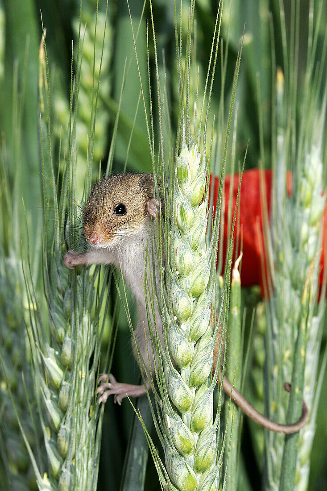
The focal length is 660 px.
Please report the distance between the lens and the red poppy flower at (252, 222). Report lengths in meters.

0.190 m

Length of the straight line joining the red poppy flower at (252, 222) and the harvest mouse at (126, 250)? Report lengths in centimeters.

4.3 cm

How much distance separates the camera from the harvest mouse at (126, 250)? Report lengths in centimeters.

16.6 cm

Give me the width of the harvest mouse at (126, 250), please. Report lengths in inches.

0.8 in

